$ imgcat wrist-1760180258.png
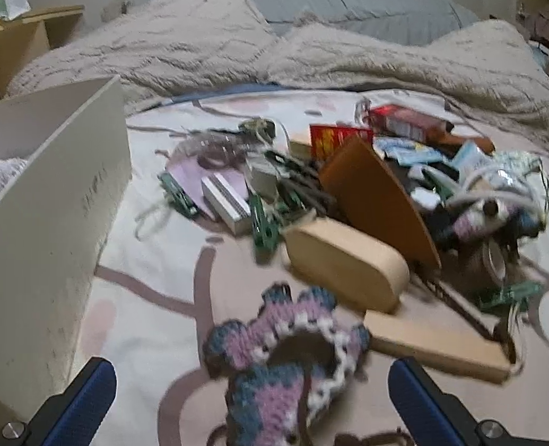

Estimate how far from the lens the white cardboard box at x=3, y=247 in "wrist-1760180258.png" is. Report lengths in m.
Approx. 0.107 m

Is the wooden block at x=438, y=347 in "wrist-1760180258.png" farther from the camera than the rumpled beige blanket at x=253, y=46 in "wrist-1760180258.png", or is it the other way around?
The rumpled beige blanket

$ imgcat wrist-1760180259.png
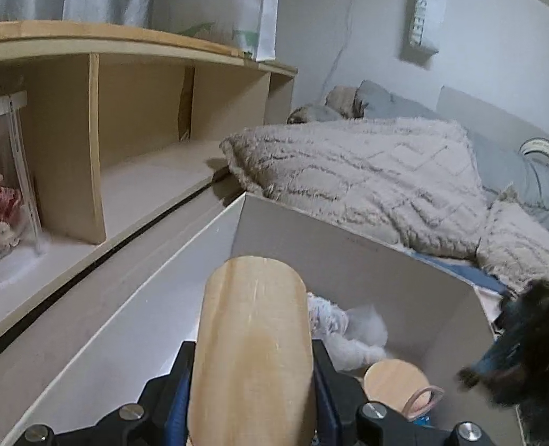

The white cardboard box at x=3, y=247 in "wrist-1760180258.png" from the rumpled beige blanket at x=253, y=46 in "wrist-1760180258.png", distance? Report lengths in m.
Approx. 0.722 m

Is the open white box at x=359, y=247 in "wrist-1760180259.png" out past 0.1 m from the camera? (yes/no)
Yes

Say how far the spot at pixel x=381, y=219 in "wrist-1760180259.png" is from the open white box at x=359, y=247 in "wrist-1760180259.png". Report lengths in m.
Approx. 0.257 m

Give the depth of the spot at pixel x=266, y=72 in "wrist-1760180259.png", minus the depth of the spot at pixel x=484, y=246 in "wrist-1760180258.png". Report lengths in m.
0.707 m

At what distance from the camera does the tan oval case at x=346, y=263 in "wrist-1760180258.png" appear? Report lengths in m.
Approx. 0.197 m

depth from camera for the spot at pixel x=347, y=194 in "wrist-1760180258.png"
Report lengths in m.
Approx. 0.225 m

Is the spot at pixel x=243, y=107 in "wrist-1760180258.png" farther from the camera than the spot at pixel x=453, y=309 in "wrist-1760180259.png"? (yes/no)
Yes

